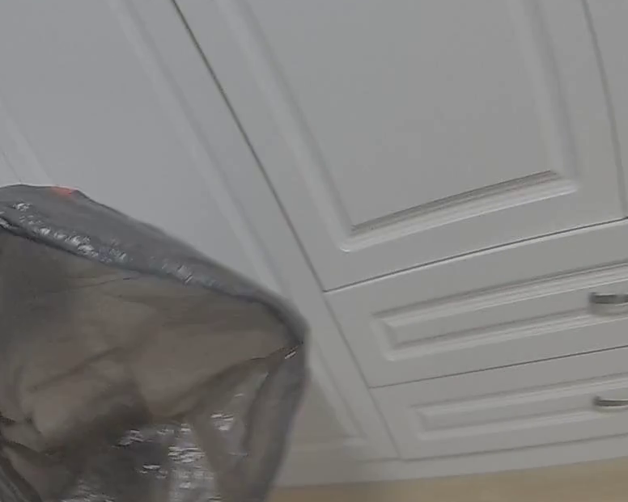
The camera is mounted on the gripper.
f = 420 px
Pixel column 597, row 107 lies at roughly 41 centimetres from the camera.
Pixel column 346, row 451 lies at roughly 73 centimetres from the camera.
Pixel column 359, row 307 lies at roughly 59 centimetres from the camera.
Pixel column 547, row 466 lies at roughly 62 centimetres from the camera.
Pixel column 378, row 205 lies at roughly 52 centimetres from the camera.
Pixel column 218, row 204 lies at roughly 58 centimetres from the camera.
